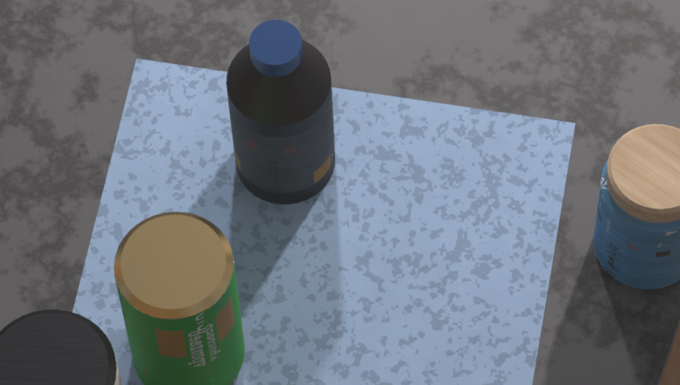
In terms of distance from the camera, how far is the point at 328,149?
1.643 m

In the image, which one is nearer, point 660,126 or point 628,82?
point 660,126

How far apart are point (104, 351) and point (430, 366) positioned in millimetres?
213

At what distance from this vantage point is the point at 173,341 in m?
1.530

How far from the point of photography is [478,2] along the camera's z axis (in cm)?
173.4

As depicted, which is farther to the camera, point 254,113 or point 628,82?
point 628,82

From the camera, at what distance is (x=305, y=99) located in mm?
1581

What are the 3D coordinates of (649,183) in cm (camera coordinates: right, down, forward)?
(17.5, -0.5, 155.8)

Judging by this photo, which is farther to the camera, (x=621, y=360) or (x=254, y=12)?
(x=254, y=12)

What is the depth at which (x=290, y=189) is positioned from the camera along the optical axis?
1.653 m

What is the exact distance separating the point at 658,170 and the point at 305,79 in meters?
0.207

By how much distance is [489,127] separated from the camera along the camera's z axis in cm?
169.1

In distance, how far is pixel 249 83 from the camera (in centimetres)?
157.8

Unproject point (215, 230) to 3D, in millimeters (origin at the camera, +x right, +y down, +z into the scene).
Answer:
(-69, 21, 1526)

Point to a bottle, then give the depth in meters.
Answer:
(281, 115), 1.580 meters

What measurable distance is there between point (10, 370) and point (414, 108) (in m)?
0.334

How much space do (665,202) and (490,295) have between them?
0.138 meters

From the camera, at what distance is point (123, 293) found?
151.2 cm
